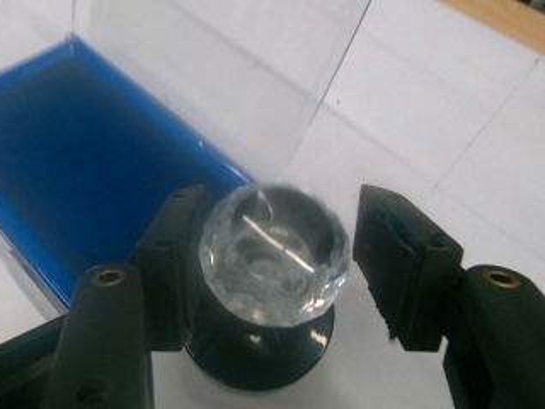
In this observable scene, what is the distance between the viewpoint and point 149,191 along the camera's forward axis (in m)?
0.148

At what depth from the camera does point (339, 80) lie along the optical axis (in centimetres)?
21.9

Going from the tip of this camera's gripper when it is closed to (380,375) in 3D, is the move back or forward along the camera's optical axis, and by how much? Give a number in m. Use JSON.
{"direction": "forward", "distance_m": 0.025}

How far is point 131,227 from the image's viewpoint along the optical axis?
0.138 metres

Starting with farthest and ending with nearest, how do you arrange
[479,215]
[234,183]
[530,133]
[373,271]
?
[530,133]
[479,215]
[234,183]
[373,271]

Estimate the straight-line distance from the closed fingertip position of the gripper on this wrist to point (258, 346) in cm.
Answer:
4.5

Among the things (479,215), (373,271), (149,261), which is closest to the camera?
(149,261)

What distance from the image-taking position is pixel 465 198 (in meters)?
0.186

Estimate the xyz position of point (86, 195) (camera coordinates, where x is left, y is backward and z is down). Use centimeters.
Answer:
(7.4, -14.3, -0.4)

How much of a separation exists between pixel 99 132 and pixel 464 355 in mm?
156

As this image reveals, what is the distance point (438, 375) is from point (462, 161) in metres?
0.111

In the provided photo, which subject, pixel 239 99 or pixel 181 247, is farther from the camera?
pixel 239 99

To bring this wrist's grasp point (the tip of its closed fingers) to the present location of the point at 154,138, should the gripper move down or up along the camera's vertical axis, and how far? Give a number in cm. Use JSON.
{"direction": "up", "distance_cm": 3.5}

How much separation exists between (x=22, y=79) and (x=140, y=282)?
6.23 inches

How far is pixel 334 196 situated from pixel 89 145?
4.41 inches

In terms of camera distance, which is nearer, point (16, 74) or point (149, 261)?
point (149, 261)

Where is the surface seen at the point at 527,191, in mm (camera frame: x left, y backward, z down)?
(-129, -193, -6)

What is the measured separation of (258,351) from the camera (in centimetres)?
12.7

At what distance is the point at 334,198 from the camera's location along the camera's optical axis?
6.90 inches

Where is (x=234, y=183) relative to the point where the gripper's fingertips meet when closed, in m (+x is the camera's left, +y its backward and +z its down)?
(0.019, -0.040, -0.015)

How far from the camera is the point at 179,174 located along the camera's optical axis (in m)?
0.153

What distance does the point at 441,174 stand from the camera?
0.629 ft

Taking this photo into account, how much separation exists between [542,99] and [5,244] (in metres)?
0.298

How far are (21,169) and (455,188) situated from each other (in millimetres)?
198

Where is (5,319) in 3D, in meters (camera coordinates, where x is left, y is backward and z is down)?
(0.097, -0.129, 0.042)

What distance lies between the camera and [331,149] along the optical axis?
0.627 feet

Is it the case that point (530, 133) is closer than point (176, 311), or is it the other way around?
point (176, 311)
